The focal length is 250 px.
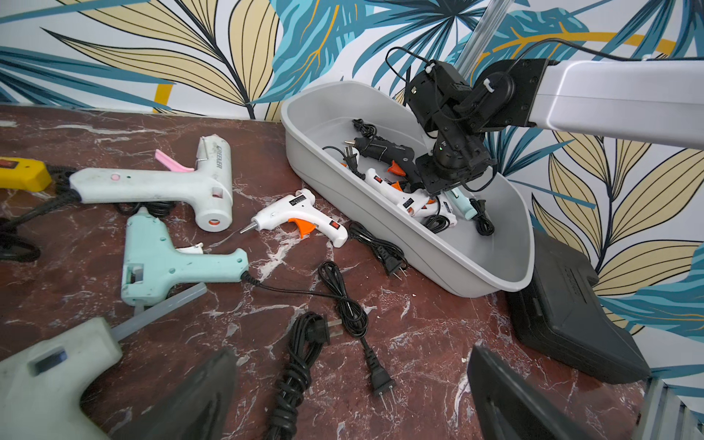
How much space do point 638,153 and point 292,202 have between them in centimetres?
62.1

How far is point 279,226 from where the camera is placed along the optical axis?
14.20 inches

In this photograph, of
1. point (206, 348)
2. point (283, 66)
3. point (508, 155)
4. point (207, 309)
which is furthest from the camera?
point (508, 155)

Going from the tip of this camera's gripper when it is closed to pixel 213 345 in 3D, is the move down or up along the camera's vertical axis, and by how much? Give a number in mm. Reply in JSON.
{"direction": "down", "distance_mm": 69}

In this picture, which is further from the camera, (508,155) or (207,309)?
(508,155)

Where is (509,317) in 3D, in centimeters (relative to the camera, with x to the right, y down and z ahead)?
(26.9, 15.8, 42.0)

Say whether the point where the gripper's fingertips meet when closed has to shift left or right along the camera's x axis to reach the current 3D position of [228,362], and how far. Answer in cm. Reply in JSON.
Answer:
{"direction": "left", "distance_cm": 4.6}

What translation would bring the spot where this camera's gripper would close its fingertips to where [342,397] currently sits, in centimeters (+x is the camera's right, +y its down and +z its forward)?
(-1.0, 12.6, 16.5)

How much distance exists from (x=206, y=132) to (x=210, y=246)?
21.7 centimetres

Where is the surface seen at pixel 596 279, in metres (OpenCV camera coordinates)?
(0.480, 0.112, 0.482)

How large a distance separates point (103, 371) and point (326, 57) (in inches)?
21.52

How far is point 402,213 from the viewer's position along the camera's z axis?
33.3 centimetres

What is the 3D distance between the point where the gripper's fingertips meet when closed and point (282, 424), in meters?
0.17

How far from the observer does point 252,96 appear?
493 mm

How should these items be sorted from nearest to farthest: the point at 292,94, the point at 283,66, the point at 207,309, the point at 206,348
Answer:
the point at 206,348, the point at 207,309, the point at 283,66, the point at 292,94

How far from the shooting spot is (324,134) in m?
0.54

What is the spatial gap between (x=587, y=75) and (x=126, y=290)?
45.8cm

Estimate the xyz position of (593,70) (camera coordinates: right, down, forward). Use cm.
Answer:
(21.4, -12.2, 21.8)

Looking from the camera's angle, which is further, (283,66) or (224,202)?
(283,66)

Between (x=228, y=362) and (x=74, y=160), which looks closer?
(x=228, y=362)

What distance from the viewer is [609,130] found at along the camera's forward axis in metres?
0.22

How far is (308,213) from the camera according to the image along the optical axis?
1.203ft

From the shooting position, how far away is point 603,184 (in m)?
0.49

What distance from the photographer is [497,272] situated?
0.43 metres

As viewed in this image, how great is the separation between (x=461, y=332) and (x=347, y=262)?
194 millimetres

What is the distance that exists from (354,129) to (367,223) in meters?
0.30

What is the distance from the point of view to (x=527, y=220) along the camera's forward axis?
1.522ft
